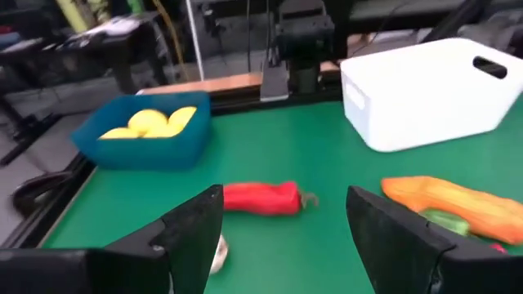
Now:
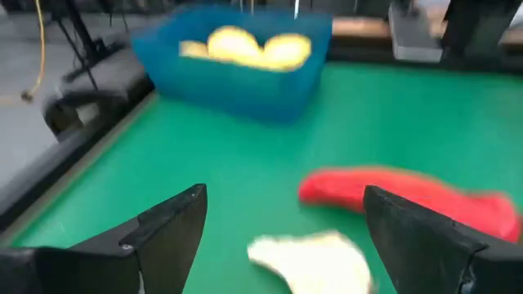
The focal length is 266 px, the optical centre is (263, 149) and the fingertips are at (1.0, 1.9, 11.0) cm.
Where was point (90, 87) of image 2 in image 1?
[39, 173]
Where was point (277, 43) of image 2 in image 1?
[176, 114]
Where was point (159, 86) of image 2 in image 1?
[97, 163]
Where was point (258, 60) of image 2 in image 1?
[164, 128]
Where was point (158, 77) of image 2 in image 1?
[95, 156]
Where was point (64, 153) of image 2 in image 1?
[33, 225]
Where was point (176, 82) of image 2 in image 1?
[109, 157]
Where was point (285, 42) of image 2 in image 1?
[181, 112]
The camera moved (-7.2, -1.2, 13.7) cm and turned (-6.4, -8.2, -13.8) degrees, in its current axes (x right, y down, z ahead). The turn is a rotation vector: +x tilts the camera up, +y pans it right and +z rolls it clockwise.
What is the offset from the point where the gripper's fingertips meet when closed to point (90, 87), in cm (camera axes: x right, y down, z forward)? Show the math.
Same point in image 1: (39, 173)
Lens distortion: small, but the point shifts too little to triangulate reliably
Estimated depth ≈ 27.1 cm
Right of the camera ≈ -17.9 cm
Down from the camera ≈ -6.4 cm
Offset = (right, down, depth) − fingertips = (-17.9, -6.4, 27.1) − (1.0, 1.9, 11.0) = (-18.9, -8.3, 16.1) cm
Between the fingers? no
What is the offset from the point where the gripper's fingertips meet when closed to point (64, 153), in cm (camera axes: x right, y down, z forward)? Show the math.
Same point in image 1: (33, 225)
Lens distortion: small, but the point shifts too little to triangulate reliably
Estimated depth ≈ 23.1 cm
Right of the camera ≈ -17.5 cm
Down from the camera ≈ 0.3 cm
Offset = (right, down, depth) − fingertips = (-17.5, 0.3, 23.1) − (1.0, 1.9, 11.0) = (-18.5, -1.6, 12.1) cm
Between the fingers? no
